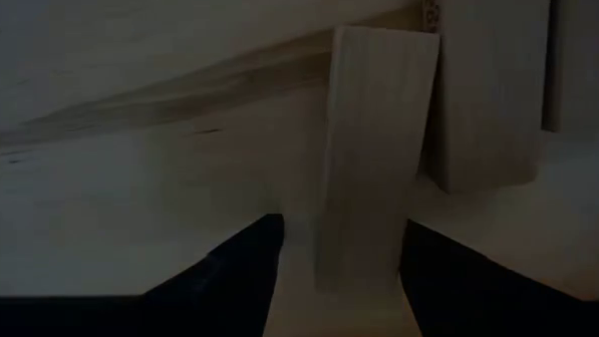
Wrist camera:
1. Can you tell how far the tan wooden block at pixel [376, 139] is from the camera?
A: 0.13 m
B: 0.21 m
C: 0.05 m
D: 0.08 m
D: 0.08 m
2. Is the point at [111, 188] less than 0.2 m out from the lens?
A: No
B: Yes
B: Yes
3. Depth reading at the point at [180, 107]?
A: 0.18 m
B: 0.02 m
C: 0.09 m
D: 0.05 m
C: 0.09 m
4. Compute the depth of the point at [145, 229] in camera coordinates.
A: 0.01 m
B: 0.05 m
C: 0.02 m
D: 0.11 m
D: 0.11 m
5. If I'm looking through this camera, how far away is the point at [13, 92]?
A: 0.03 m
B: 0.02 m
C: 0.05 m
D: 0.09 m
D: 0.09 m
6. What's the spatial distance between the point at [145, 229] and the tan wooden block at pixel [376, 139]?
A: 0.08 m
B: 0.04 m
A: 0.08 m
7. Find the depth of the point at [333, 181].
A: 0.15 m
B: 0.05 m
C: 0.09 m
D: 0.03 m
C: 0.09 m
